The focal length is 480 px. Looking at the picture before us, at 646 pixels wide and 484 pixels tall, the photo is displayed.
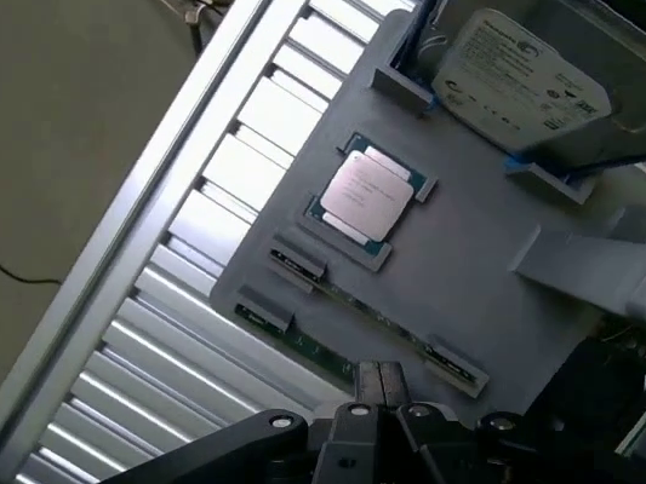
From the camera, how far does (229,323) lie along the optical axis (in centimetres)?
29.6

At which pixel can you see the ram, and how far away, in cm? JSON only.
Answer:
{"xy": [372, 317], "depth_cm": 27.1}

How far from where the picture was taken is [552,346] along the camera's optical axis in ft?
0.914

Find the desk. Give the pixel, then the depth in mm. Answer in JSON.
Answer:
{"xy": [196, 214], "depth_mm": 292}

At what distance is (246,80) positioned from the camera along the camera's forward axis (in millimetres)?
285

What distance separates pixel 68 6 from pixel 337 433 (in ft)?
4.351

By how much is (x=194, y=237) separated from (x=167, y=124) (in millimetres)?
70

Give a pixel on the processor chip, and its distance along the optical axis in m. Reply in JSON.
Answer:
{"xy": [365, 194], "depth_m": 0.265}

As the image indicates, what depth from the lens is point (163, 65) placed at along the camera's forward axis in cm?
111.5

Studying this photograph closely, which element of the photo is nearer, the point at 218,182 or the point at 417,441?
the point at 417,441

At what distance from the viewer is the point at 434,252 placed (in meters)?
0.280

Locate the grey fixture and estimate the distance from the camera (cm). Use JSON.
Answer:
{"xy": [476, 275], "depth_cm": 27.9}

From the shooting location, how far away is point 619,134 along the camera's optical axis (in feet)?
0.571

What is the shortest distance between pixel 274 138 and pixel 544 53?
166mm

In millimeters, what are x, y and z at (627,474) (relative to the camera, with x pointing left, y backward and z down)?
(-53, -81, 41)

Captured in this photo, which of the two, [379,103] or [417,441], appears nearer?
[417,441]

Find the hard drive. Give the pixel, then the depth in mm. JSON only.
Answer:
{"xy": [537, 68], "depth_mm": 166}

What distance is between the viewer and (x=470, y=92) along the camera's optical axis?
221 millimetres

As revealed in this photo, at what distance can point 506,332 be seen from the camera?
28.0 cm

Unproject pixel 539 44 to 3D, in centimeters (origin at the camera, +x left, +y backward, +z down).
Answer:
(-7.1, -15.3, -6.5)

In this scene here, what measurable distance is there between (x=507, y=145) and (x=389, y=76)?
0.252 feet
